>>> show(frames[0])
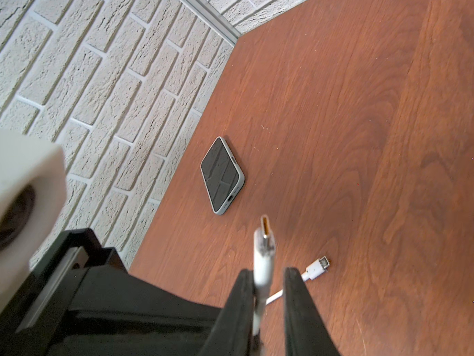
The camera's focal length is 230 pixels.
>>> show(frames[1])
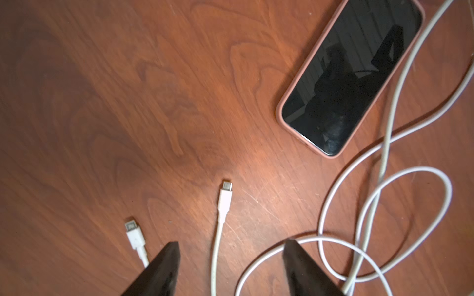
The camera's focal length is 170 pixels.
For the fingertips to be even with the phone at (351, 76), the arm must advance 11 centimetres.
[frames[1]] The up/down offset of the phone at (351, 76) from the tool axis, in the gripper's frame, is 8 centimetres up.
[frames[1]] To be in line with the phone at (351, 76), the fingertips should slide 11 centimetres to the right.
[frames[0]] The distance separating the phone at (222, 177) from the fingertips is 31 centimetres.
